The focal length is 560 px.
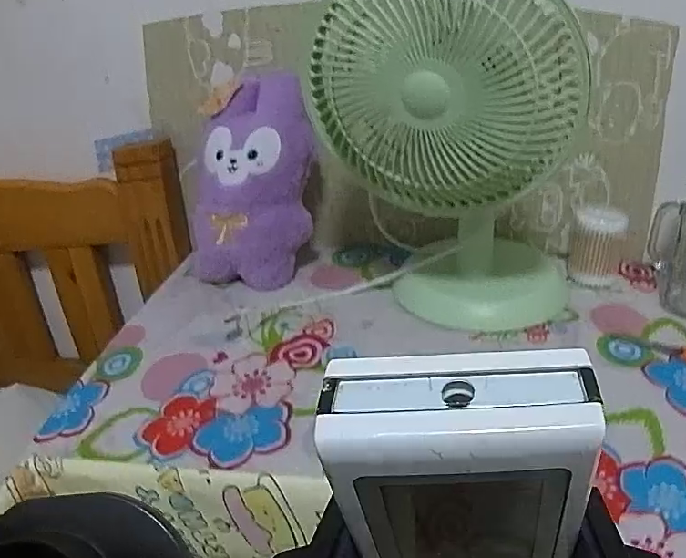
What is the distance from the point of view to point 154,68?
62.3 centimetres

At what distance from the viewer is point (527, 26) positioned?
333 mm

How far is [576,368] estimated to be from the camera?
8.3 centimetres

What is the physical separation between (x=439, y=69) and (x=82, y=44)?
0.51 metres

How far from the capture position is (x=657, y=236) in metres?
0.58

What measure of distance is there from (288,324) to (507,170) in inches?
9.61

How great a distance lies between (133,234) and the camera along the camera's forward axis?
2.211 ft

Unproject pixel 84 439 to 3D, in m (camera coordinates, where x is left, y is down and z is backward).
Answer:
(0.211, 0.116, -0.401)

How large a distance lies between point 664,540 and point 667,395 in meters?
0.15

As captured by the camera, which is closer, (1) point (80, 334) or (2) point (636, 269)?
(2) point (636, 269)

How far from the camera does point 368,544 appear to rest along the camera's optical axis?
9.9 centimetres

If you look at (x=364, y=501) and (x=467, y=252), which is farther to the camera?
(x=467, y=252)

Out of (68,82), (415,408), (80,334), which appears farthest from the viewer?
(80,334)

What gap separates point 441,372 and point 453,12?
0.33 m

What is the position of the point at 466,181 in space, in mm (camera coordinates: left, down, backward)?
(-88, -72, -401)

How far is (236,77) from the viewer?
61.0 cm

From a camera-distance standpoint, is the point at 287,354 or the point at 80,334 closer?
the point at 287,354

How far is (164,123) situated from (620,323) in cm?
56.1

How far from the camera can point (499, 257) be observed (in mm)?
559

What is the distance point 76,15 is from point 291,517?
0.67 m

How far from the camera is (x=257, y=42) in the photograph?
23.14 inches

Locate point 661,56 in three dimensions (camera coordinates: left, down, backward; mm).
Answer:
(-320, -252, -495)

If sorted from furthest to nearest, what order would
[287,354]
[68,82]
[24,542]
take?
[68,82], [287,354], [24,542]
